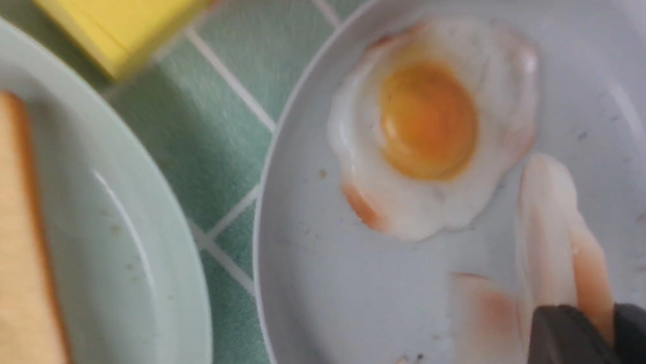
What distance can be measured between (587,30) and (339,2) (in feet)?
0.321

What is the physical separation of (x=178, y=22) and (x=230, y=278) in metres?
0.076

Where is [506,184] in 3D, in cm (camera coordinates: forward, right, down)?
(21.2, 6.7, 0.1)

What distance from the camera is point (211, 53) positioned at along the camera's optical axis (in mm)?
178

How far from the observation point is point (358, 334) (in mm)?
184

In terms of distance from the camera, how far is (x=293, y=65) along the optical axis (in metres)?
0.185

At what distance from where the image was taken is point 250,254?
0.183 m

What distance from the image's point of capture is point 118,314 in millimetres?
162

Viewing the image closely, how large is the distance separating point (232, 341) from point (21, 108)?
0.288ft

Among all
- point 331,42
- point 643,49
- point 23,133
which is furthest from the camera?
point 643,49

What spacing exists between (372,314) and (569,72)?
0.398 feet

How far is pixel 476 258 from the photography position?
20.6cm

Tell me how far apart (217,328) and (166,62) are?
3.18 inches

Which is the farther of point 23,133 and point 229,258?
point 229,258

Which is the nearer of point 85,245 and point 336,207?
point 85,245

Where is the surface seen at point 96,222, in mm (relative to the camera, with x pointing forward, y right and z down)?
(158, -60, 11)

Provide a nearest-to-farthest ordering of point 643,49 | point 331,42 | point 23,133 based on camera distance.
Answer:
point 23,133 → point 331,42 → point 643,49

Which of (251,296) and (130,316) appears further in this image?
(251,296)

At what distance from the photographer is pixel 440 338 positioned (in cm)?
19.6

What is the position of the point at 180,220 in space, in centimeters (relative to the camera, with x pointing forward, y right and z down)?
(15.4, -3.7, 1.0)

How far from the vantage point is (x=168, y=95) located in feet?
0.570

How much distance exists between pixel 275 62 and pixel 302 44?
1.1 centimetres

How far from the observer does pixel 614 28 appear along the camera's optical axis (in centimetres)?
21.7
